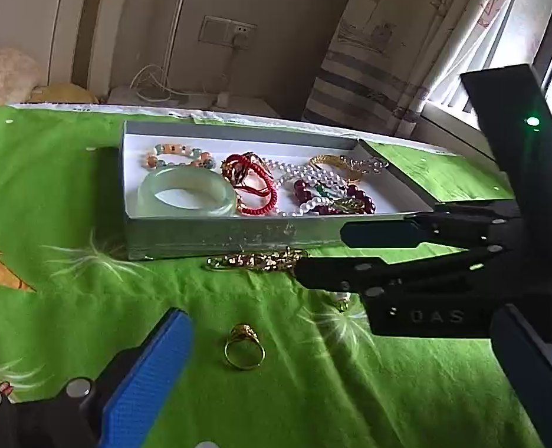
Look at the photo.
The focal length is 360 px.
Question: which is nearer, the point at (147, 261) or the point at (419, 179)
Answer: point at (147, 261)

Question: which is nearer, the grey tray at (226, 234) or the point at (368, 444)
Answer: point at (368, 444)

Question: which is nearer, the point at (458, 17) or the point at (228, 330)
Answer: point at (228, 330)

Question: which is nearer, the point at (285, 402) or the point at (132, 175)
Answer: point at (285, 402)

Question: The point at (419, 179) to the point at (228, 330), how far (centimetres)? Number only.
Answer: 37.8

